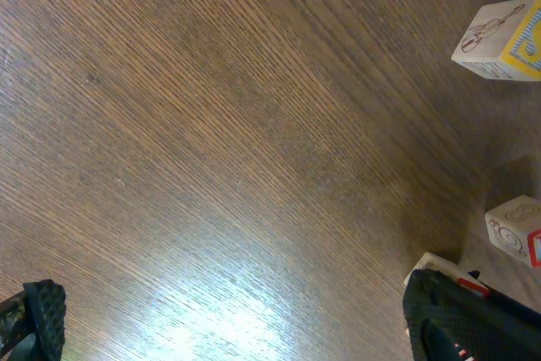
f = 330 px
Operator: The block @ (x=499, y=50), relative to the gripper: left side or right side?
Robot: right
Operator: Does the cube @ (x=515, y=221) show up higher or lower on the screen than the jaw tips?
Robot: higher
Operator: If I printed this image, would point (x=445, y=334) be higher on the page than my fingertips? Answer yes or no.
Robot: no
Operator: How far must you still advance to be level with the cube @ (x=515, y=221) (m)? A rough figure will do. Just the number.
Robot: 0.11
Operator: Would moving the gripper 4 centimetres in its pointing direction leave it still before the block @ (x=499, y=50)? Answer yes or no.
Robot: yes
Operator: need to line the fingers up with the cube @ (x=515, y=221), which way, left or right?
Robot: right
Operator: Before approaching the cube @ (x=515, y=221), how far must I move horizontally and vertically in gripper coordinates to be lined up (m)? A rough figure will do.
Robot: 0.19 right; 0.04 down
